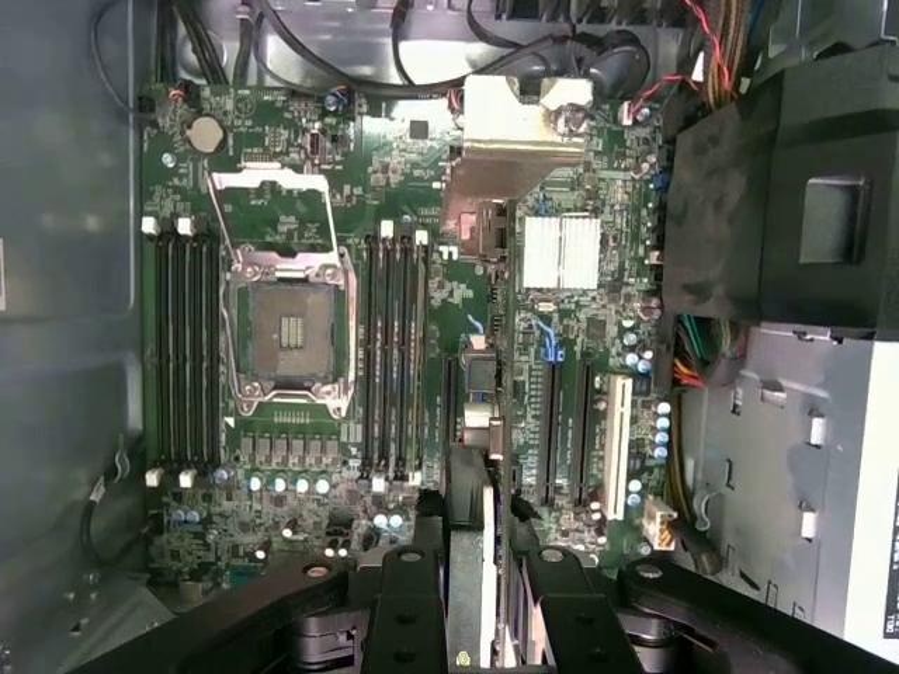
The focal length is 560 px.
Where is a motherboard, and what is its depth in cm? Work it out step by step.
Location: (339, 333)
Edge pixels: (143, 338), (657, 323)
Apparent size = sqrt((657 - 143)^2 + (338 - 323)^2) = 514 px
Physical size ≈ 31.0 cm
Distance from the camera = focal length * physical size / apparent size = 560 * 31.0 / 514 = 33.8 cm
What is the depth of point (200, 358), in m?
0.33
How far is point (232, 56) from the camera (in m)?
0.33
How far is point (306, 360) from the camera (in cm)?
33.2
